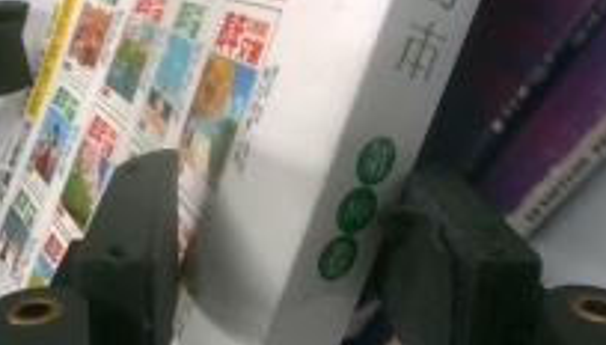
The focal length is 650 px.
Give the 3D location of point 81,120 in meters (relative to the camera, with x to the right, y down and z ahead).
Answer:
(-0.063, -0.015, 0.177)

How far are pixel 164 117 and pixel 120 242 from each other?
2.76 inches

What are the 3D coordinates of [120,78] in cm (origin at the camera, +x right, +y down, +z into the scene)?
(-4.8, -2.5, 16.6)

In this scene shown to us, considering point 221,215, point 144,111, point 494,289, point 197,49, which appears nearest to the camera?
point 494,289

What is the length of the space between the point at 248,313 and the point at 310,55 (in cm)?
3.8

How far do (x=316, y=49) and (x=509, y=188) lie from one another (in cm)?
4.5

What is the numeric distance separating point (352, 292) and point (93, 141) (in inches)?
4.00

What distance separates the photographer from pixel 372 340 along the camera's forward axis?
0.129 meters

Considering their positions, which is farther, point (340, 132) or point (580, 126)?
point (580, 126)

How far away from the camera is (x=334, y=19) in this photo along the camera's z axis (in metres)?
0.090

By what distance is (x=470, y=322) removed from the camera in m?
0.073

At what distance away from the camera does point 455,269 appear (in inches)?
2.99

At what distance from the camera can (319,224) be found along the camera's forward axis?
0.287ft

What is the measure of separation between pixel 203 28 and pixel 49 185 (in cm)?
8.2

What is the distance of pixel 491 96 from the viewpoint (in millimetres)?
114

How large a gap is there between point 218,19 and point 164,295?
6.4 centimetres

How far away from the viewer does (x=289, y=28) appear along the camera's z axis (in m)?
0.098

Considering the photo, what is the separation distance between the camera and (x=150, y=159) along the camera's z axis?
0.098 metres

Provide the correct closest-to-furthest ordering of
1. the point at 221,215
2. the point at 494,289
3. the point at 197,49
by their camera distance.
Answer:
the point at 494,289, the point at 221,215, the point at 197,49

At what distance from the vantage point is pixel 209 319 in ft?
0.320

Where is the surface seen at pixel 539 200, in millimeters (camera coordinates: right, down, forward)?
(38, 5, 112)

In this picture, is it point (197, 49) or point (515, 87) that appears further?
point (197, 49)

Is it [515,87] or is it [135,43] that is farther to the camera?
[135,43]
